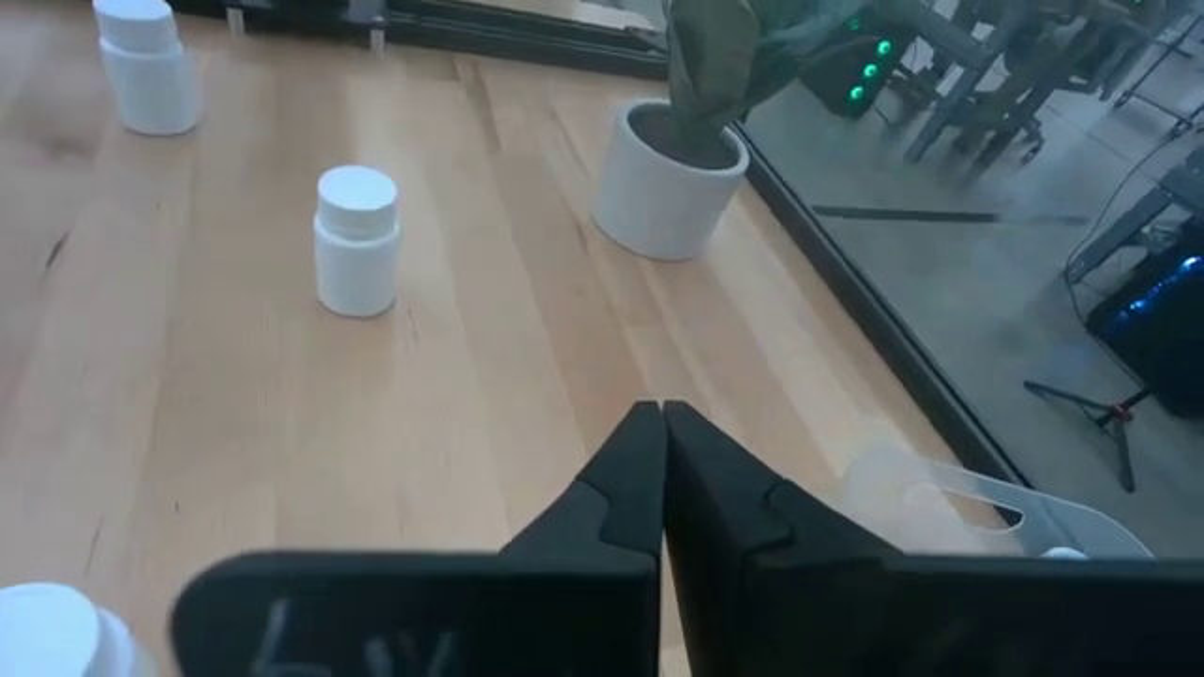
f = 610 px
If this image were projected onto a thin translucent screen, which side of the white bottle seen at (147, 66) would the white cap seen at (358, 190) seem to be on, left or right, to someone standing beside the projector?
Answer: right
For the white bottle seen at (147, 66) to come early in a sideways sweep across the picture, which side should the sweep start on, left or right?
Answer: left
